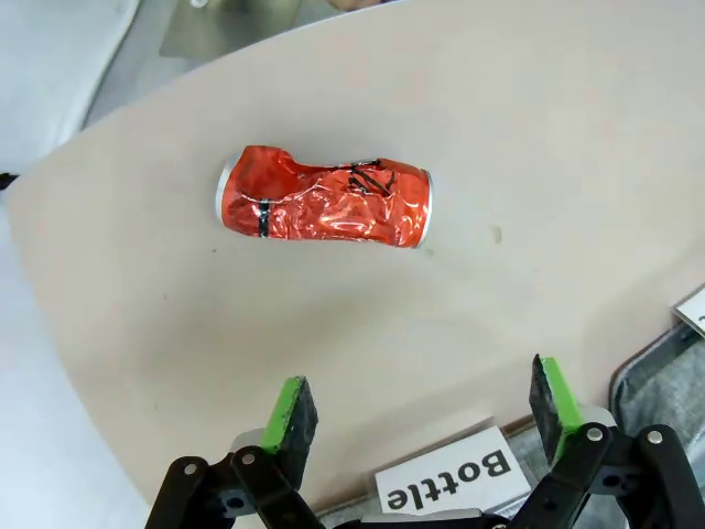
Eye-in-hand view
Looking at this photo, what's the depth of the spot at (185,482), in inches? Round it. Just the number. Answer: 3
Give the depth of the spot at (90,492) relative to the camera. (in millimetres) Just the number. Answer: 302
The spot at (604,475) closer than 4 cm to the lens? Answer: No
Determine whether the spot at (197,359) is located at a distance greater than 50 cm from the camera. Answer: No
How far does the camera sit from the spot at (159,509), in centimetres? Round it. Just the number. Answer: 8
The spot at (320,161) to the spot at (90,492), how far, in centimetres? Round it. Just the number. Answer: 39
